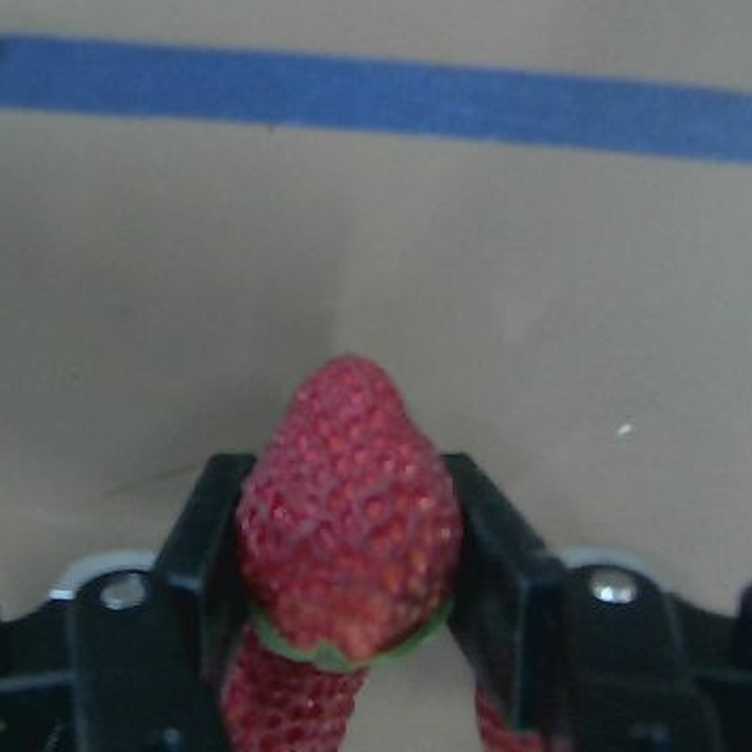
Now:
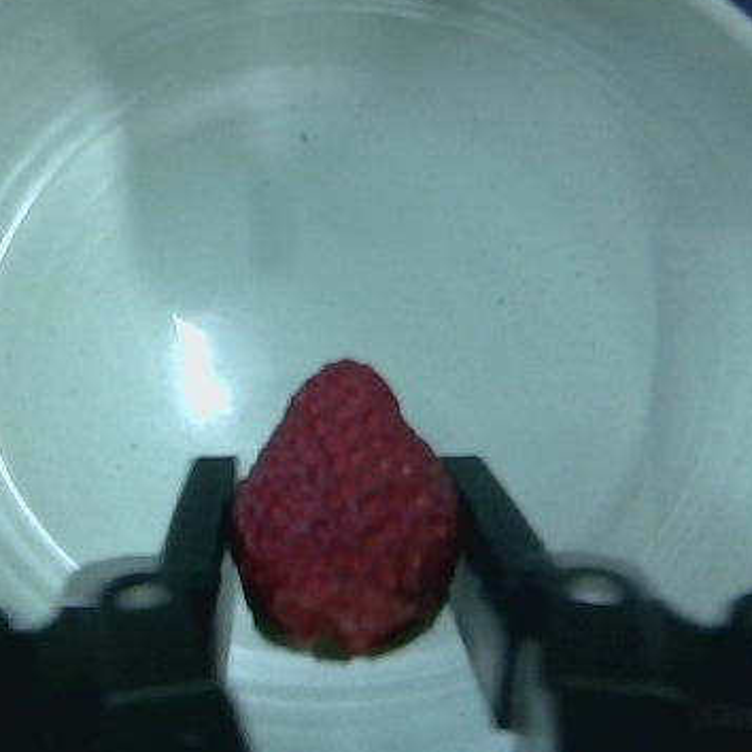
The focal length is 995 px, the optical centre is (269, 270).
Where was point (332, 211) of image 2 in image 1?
out of view
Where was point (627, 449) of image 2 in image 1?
out of view
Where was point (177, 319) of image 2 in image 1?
out of view
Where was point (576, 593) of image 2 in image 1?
on the gripper
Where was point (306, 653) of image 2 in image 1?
moved
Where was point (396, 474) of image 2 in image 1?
moved
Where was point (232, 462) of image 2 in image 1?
moved
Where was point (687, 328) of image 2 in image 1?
out of view
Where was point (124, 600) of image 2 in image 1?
on the gripper
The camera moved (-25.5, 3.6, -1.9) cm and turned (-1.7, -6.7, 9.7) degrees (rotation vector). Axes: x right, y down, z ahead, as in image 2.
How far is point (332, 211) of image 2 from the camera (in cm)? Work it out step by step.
Match in image 1: out of view, so can't triangulate
Estimated depth ≈ 17.6 cm
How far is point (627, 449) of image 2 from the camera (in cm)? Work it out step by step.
Match in image 1: out of view, so can't triangulate
Estimated depth ≈ 19.4 cm
